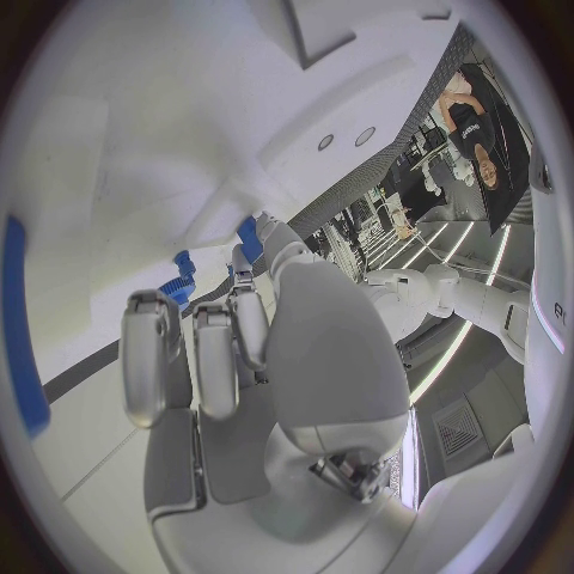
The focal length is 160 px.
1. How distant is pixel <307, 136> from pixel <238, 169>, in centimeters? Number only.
4.3
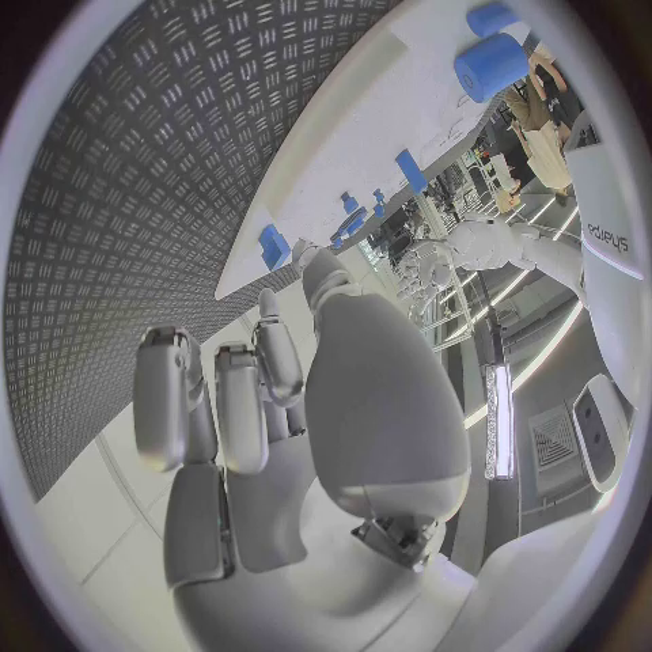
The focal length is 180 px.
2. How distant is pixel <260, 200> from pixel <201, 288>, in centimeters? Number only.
9.2
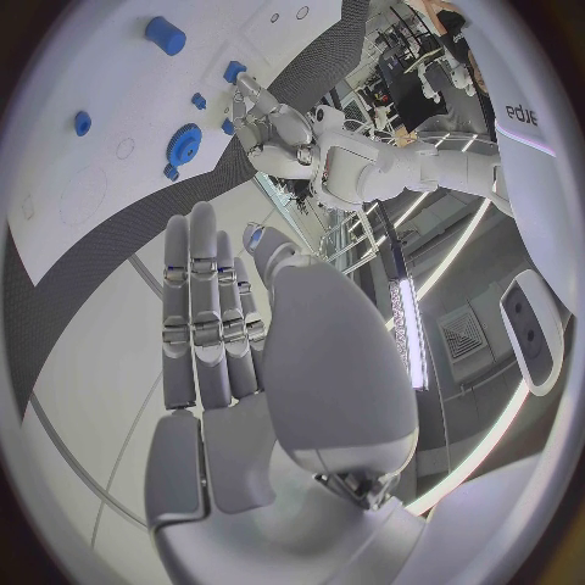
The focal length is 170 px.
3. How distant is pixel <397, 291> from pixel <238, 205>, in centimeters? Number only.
125.5
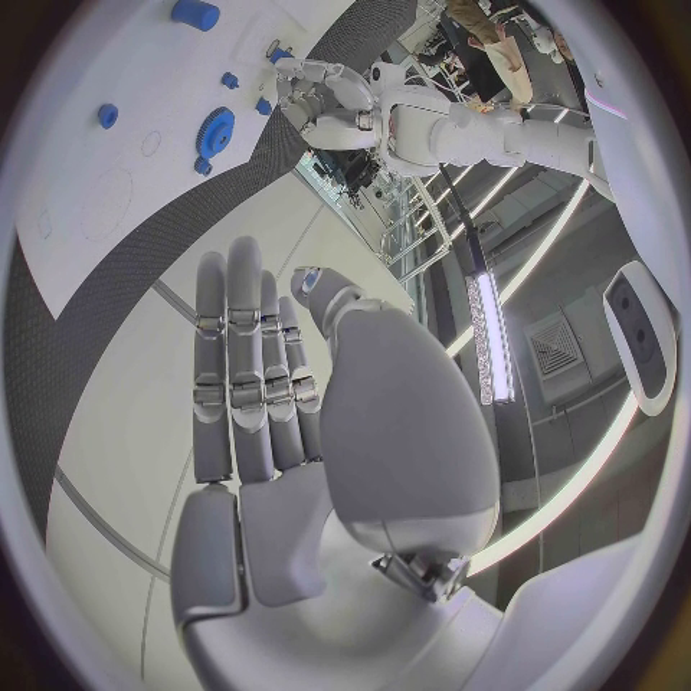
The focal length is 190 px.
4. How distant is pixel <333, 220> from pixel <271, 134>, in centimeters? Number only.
113.2
